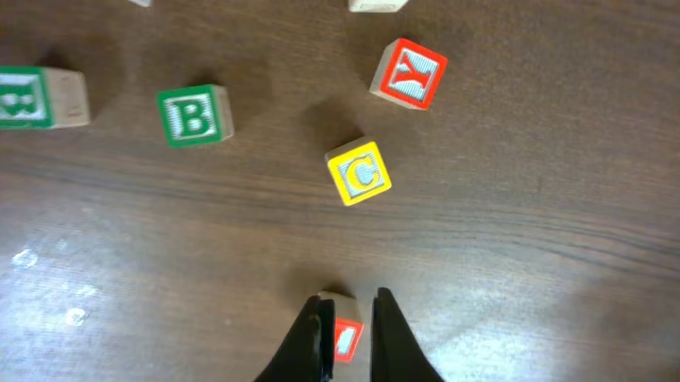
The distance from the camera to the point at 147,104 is 20.9 centimeters.
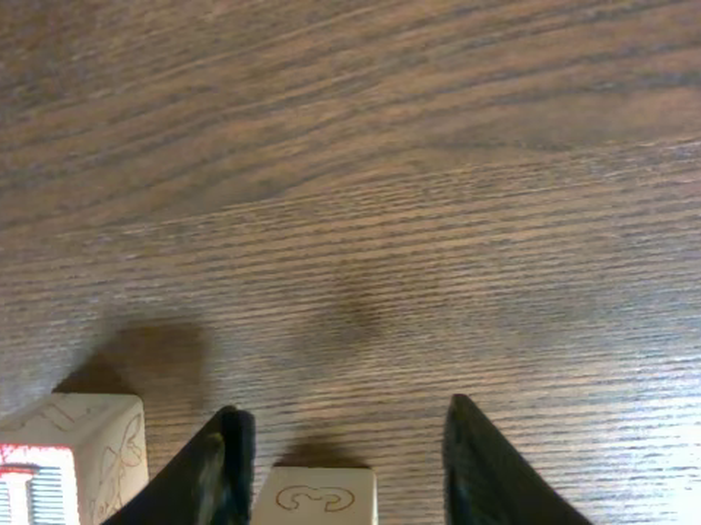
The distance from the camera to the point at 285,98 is 12.0 centimeters.
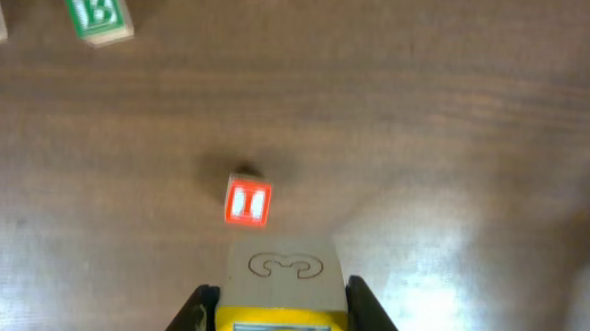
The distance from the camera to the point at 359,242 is 32.2 centimeters.
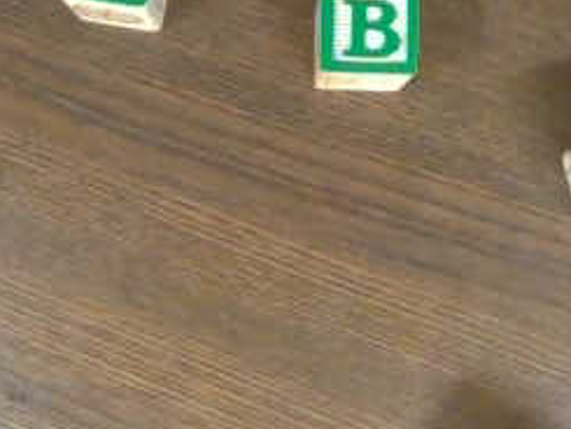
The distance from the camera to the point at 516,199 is 26.1 centimeters.
